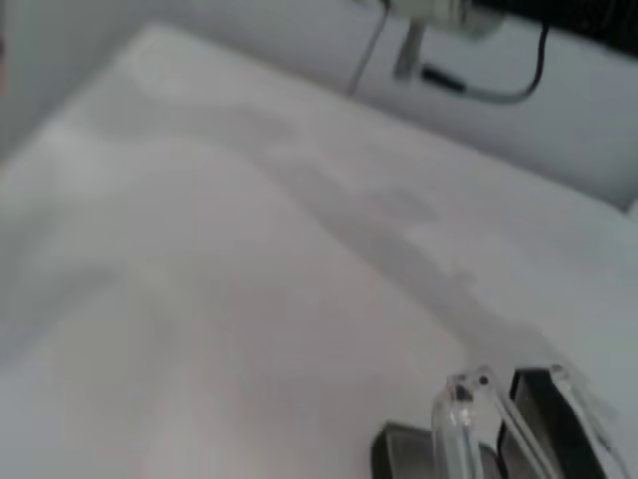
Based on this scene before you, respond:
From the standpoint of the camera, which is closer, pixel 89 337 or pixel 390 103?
pixel 89 337

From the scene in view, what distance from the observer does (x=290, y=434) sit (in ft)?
0.922

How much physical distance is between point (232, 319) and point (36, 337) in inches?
3.79

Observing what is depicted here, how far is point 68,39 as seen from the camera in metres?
0.611

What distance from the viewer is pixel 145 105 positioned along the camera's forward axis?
0.475 metres

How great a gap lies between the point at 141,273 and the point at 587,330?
0.343 meters

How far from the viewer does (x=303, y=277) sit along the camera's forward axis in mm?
379

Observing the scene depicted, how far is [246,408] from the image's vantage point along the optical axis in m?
0.282

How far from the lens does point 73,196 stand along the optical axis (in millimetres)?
354

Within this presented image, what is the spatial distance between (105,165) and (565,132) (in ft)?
1.598

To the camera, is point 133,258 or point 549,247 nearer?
point 133,258

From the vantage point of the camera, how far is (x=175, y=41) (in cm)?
59.0

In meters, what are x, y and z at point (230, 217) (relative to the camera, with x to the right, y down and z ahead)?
(-0.063, -0.016, 0.399)

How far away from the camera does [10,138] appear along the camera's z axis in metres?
0.679

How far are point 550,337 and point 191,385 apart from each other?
281 millimetres

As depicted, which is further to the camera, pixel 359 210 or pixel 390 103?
pixel 390 103

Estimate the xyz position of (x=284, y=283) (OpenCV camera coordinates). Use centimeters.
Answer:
(-2.5, 2.6, 36.7)
